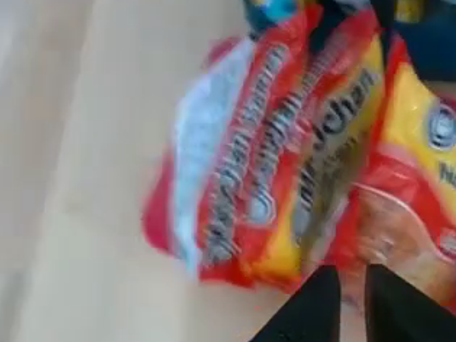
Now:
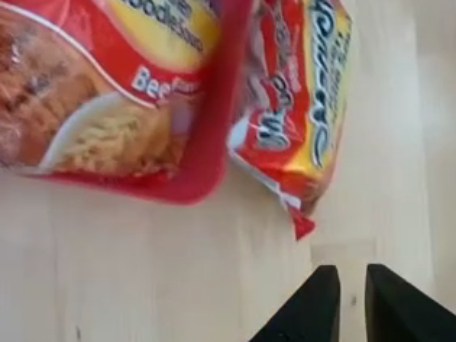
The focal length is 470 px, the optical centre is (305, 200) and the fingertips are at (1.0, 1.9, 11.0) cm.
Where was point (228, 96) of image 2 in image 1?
out of view
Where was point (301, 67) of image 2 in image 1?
out of view
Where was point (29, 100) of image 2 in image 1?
[379, 258]
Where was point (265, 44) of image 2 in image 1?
out of view
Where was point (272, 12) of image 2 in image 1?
out of view
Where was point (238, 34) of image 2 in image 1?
out of view
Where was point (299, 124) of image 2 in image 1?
out of view
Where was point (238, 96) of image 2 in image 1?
out of view
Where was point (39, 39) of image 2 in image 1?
[393, 214]
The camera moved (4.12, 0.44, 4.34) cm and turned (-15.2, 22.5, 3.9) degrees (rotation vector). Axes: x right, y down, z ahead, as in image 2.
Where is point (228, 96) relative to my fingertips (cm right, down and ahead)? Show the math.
In image 1: out of view, so can't triangulate
Depth ≈ 21.3 cm
Right of the camera = (x - centre x) × depth / focal length = (228 - 305) × 21.3 / 470 = -3.5 cm
Down from the camera = (y - centre y) × depth / focal length = (96 - 200) × 21.3 / 470 = -4.7 cm
Offset = (right, down, depth) - fingertips = (-3.5, -4.7, 21.3) - (1.0, 1.9, 11.0) = (-4.5, -6.6, 10.3) cm
Between the fingers? no
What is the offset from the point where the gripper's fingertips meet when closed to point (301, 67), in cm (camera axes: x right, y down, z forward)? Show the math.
In image 1: out of view, so can't triangulate
Depth ≈ 19.7 cm
Right of the camera = (x - centre x) × depth / focal length = (301 - 305) × 19.7 / 470 = -0.2 cm
Down from the camera = (y - centre y) × depth / focal length = (67 - 200) × 19.7 / 470 = -5.6 cm
Offset = (right, down, depth) - fingertips = (-0.2, -5.6, 19.7) - (1.0, 1.9, 11.0) = (-1.2, -7.5, 8.7) cm
Between the fingers? no
